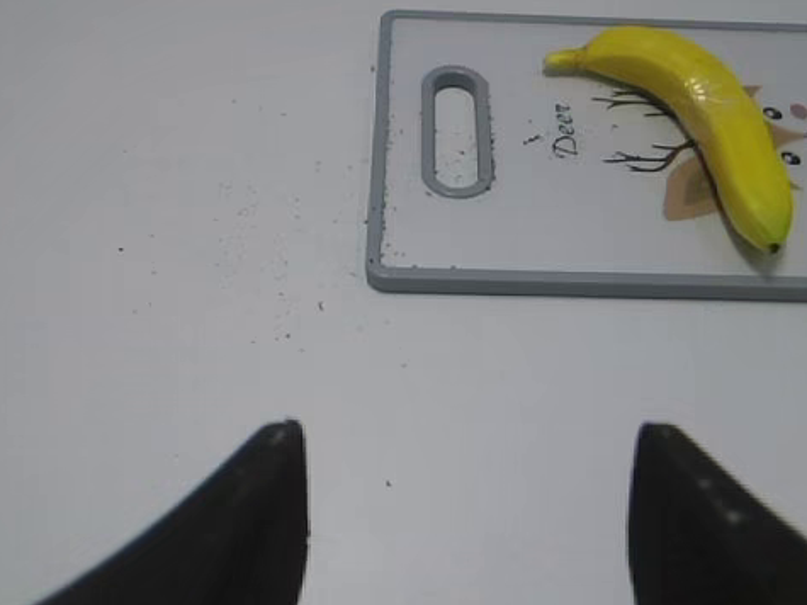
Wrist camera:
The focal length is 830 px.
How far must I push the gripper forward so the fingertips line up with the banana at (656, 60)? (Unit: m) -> 0.395 m
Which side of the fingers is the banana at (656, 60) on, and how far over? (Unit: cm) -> 11.2 cm to the right
